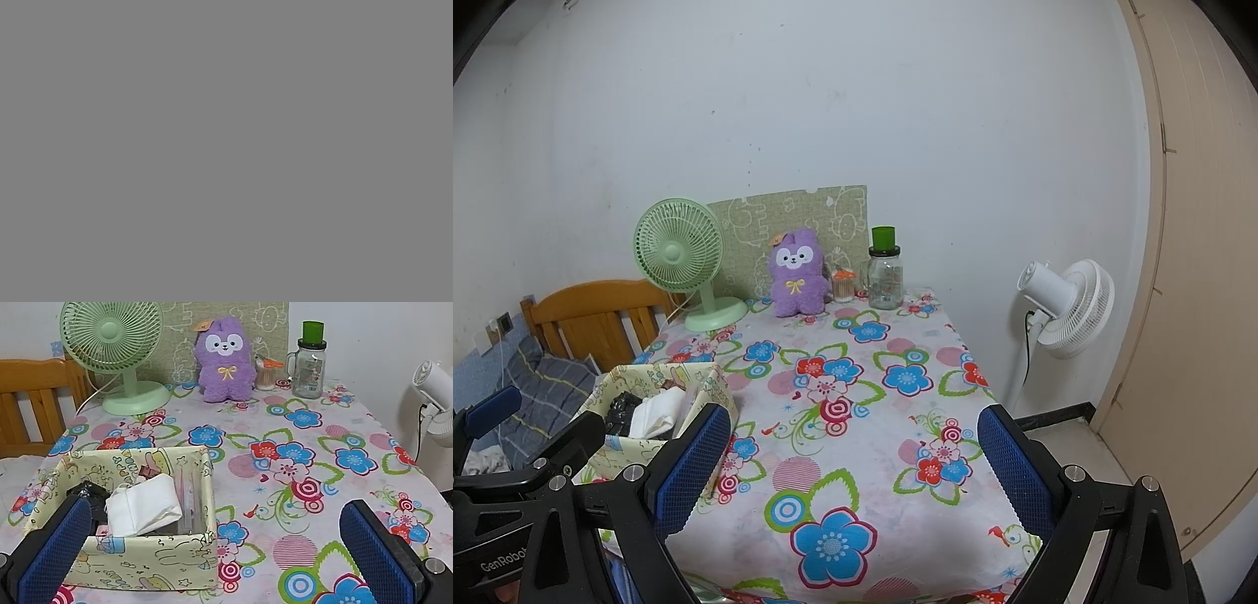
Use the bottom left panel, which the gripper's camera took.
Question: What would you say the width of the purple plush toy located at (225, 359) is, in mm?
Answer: Probably around 133 millimetres.

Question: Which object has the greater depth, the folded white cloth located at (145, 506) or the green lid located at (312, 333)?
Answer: The green lid is the farther one.

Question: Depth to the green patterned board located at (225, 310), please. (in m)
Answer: 0.770 metres, roughly.

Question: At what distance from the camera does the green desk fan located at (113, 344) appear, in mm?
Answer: 568 millimetres, roughly.

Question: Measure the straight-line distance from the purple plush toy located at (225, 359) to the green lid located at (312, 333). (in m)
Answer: Straight line: 0.219 metres.

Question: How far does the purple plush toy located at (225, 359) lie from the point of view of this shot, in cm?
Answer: About 70.8 centimetres from the camera.

